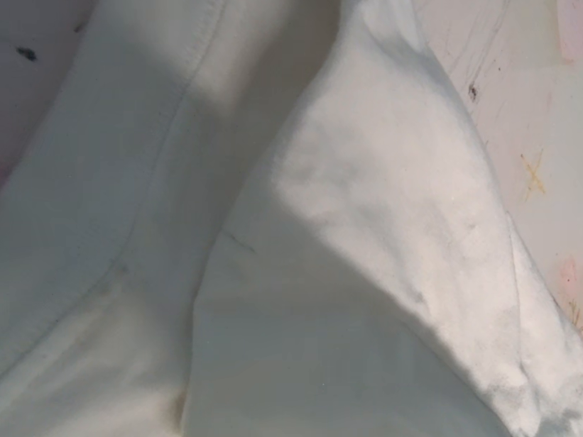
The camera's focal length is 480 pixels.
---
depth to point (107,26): 0.134 metres
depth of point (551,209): 0.247 metres
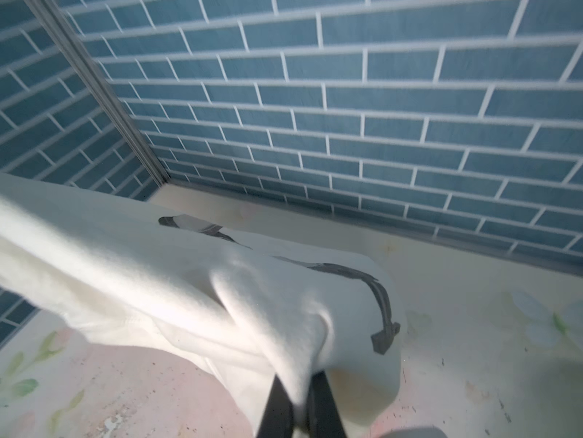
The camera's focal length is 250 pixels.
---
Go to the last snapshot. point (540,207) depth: 0.372 metres
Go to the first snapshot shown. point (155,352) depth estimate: 0.131 metres
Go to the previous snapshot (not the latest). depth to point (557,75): 0.251 metres
